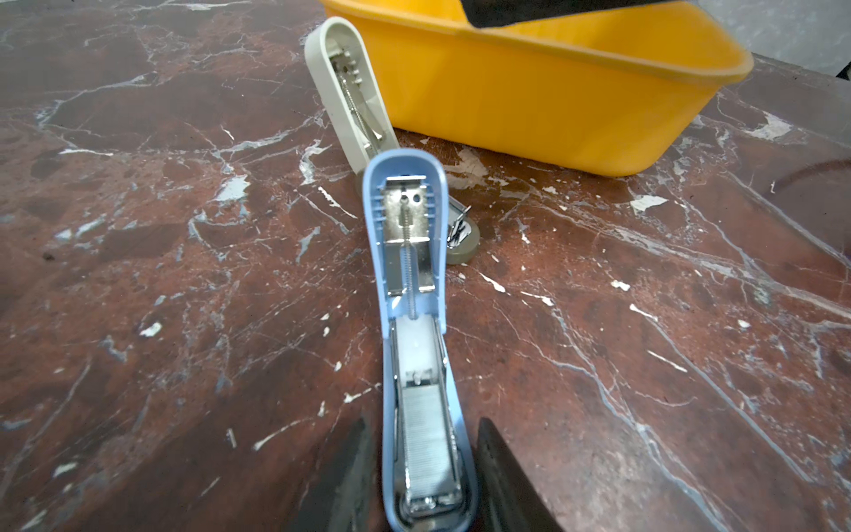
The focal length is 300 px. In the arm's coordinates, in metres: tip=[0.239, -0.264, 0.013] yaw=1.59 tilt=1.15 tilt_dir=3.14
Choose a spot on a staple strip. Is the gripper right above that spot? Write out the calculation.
Staple strip: pixel (428, 438)
Where the gripper would land: (421, 437)
Offset right in the image ≈ 0.001 m
Offset up in the image ≈ -0.001 m
Image right, in the arm's axes = (cos(yaw), sin(yaw)) = (cos(1.59), sin(1.59)) = (-0.019, 1.000)
Image up, in the arm's axes = (-sin(yaw), cos(yaw)) = (-1.000, -0.019)
Move = offset right × image right + offset up × image up = 0.001 × (-0.019, 1.000) + (-0.001) × (-1.000, -0.019) = (0.001, 0.001) m
Goal = tip + move = (0.239, -0.264) + (0.001, 0.001) = (0.240, -0.263) m
Distance to move = √(0.001² + 0.001²) = 0.001 m
Lined up (within 0.02 m)? 0.001 < 0.02, so yes
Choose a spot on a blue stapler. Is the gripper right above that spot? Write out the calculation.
Blue stapler: pixel (404, 216)
Where the gripper would land: (421, 437)
Offset right in the image ≈ -0.008 m
Offset up in the image ≈ 0.056 m
Image right, in the arm's axes = (cos(yaw), sin(yaw)) = (cos(1.59), sin(1.59)) = (-0.019, 1.000)
Image up, in the arm's axes = (-sin(yaw), cos(yaw)) = (-1.000, -0.019)
Move = offset right × image right + offset up × image up = -0.008 × (-0.019, 1.000) + 0.056 × (-1.000, -0.019) = (-0.056, -0.009) m
Goal = tip + move = (0.239, -0.264) + (-0.056, -0.009) = (0.183, -0.273) m
Distance to move = √((-0.056)² + (-0.009)²) = 0.057 m
Lined up (within 0.02 m)? 0.057 ≥ 0.02, so no
